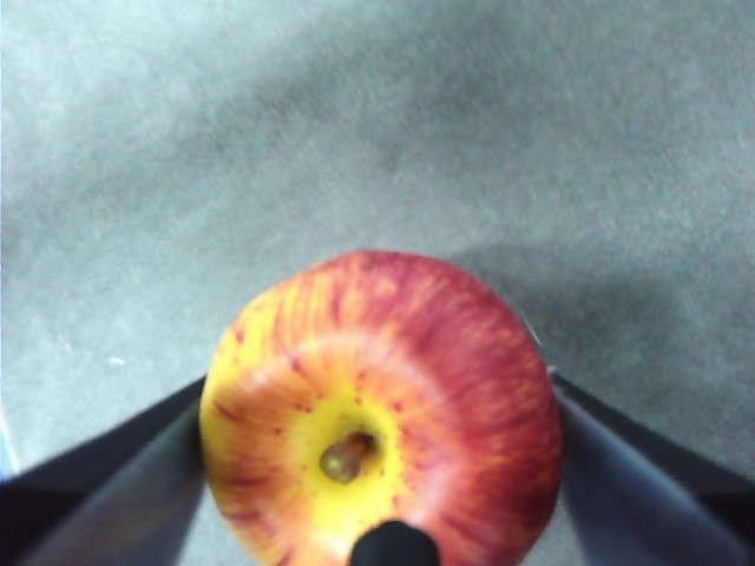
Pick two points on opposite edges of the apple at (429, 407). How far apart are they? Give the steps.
Actual size ~ 6.6 cm
Edge pixels: (201, 407), (556, 407)
Apparent size = 556 - 201 = 355 px
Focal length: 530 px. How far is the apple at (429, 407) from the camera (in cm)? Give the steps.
Depth = focal length * actual size / apparent size = 530 * 6.6 / 355 = 9.9 cm
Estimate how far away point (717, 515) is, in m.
0.078
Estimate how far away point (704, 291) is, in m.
0.139
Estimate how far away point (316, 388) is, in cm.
9.2
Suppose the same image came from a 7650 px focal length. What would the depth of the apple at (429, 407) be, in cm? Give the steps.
Depth = focal length * actual size / apparent size = 7650 * 6.6 / 355 = 142.2 cm
